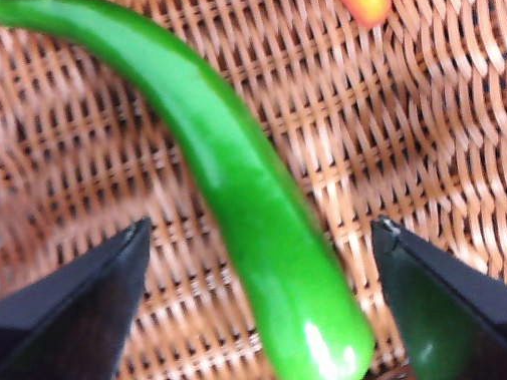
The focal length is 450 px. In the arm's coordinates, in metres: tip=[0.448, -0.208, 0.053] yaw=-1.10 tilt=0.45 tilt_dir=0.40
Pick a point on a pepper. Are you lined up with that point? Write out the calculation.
Pepper: pixel (236, 170)
Where the gripper would land: (262, 232)
Error right in the picture ≈ -0.007 m
Error up in the picture ≈ 0.018 m
Picture right, in the arm's axes = (cos(yaw), sin(yaw)) = (cos(-1.10), sin(-1.10)) = (0.454, -0.891)
Picture up, in the arm's axes = (-sin(yaw), cos(yaw)) = (0.891, 0.454)
Move = error right · picture right + error up · picture up = -0.007 · (0.454, -0.891) + 0.018 · (0.891, 0.454) = (0.013, 0.014) m
New position = tip + move = (0.448, -0.208) + (0.013, 0.014) = (0.461, -0.194) m
Distance to move = √(0.013² + 0.014²) = 0.019 m
Lined up (within 0.02 m)? 0.019 < 0.02, so yes
